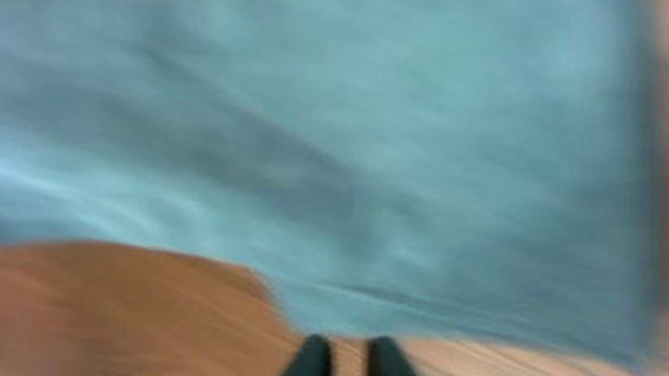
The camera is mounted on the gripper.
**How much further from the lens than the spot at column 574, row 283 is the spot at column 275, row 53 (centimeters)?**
6.0 centimeters.

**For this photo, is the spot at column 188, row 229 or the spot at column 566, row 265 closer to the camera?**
The spot at column 566, row 265.

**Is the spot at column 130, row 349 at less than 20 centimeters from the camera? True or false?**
False.

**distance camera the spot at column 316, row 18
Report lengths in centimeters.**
27.4 centimeters.

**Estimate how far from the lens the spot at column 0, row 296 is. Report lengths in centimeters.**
50.5 centimeters.

